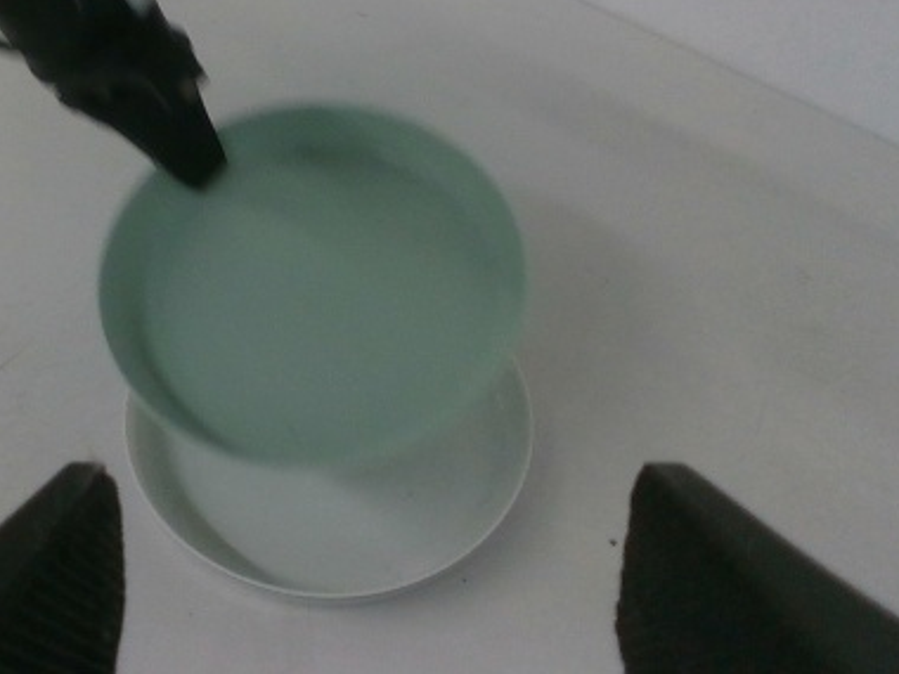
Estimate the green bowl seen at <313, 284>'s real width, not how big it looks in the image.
17.2 cm.

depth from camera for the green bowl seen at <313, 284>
45.1 cm.

